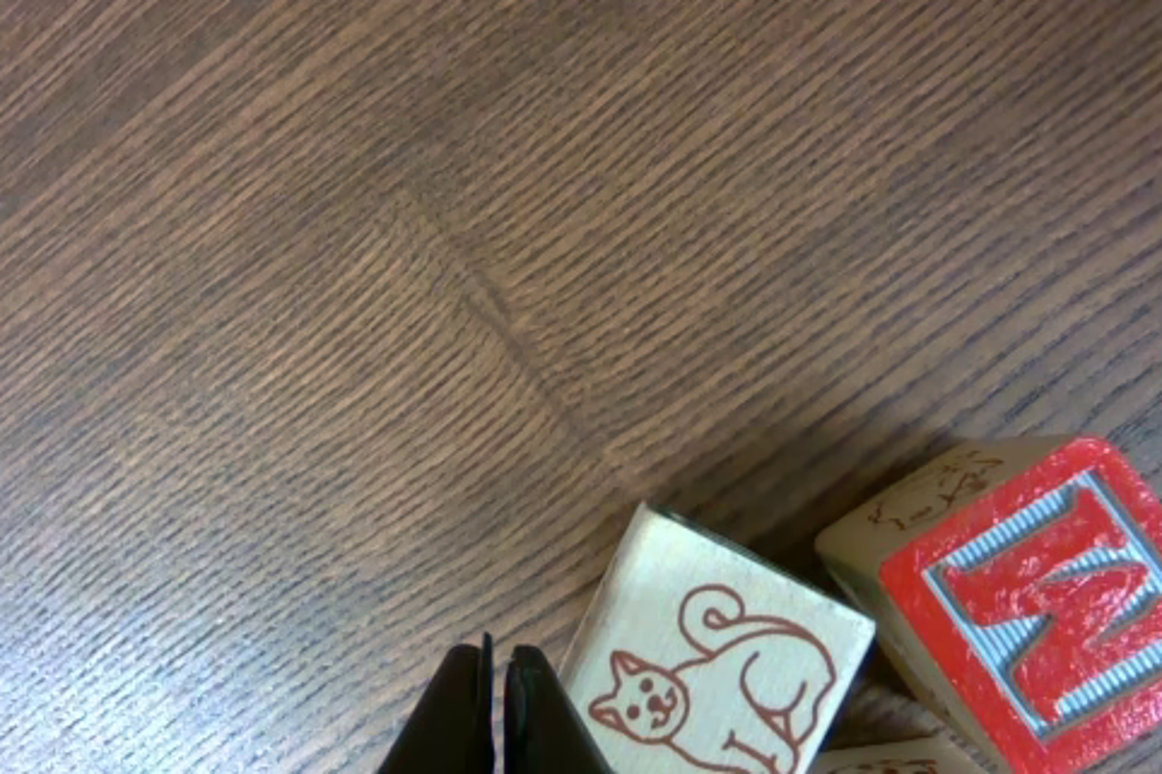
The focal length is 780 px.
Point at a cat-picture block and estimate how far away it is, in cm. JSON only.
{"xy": [714, 654], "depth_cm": 9.2}
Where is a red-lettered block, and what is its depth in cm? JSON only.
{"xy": [1069, 628], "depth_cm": 8.7}
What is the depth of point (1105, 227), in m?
0.117
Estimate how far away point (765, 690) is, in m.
0.091
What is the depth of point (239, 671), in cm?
13.3
